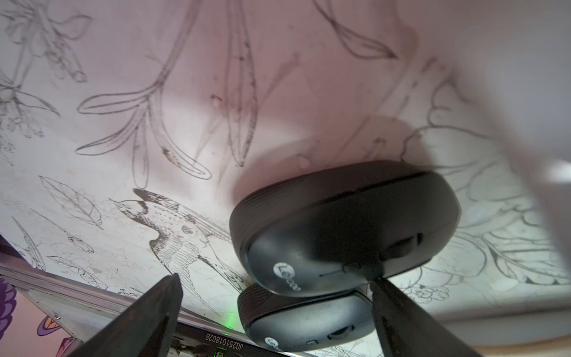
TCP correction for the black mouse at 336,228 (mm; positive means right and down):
22, -37
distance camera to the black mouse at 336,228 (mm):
76
